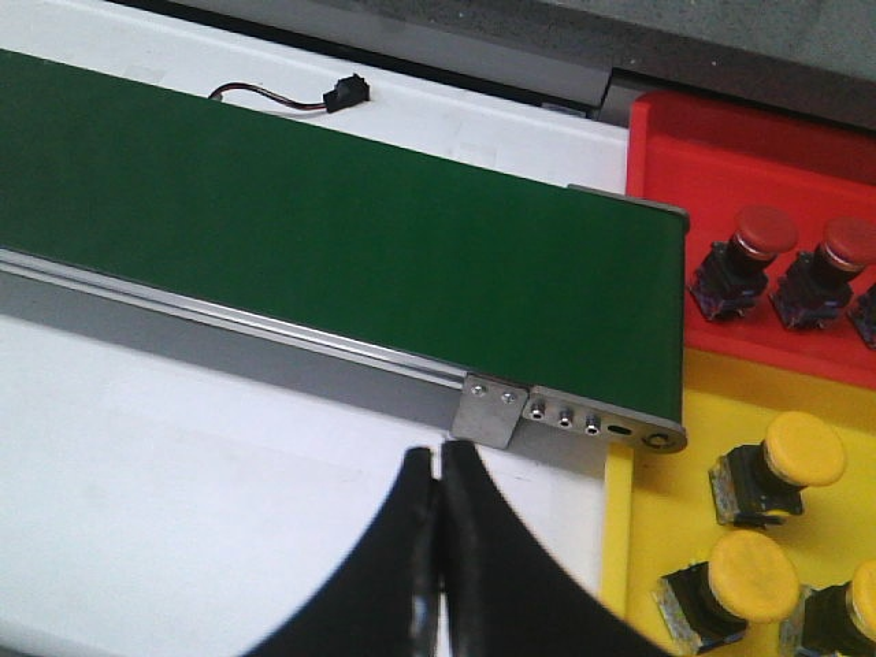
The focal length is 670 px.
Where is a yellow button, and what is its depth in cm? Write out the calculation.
Position in the image: (753, 578)
Edges: (709, 576), (795, 576)
Size in the image = 795 - 709 = 86 px
Real size ≈ 3.7 cm
Depth = focal length · real size / size in the image = 670 · 3.7 / 86 = 28.8 cm
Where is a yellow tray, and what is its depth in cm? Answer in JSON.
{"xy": [661, 526], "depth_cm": 37.6}
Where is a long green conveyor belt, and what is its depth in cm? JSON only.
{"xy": [378, 253], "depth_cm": 38.2}
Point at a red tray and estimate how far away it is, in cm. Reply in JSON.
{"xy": [704, 156], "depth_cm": 56.1}
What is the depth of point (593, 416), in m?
0.342
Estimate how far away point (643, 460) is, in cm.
39.8
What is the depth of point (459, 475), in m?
0.100
